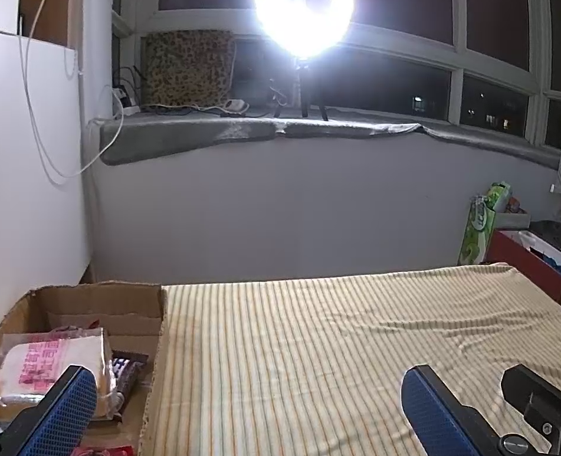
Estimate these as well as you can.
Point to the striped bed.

(x=315, y=401)

